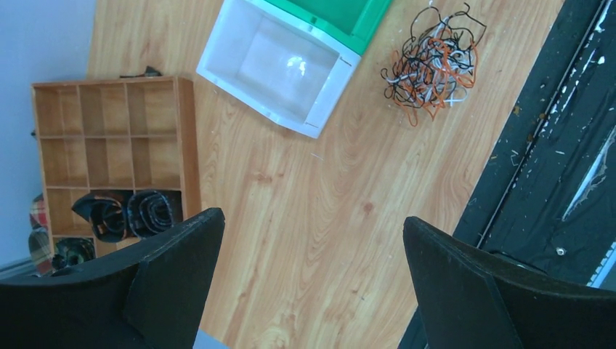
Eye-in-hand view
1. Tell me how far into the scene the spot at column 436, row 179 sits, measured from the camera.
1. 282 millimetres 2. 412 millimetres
2.
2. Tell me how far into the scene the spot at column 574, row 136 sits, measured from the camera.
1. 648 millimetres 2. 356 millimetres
2.
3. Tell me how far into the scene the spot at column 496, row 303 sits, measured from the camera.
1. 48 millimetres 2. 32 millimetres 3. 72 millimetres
3.
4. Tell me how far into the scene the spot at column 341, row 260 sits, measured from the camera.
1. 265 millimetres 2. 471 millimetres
2.
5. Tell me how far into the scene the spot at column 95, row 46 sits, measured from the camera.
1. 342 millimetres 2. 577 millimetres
2.
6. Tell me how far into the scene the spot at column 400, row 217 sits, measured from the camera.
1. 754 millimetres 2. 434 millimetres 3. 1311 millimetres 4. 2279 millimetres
2.
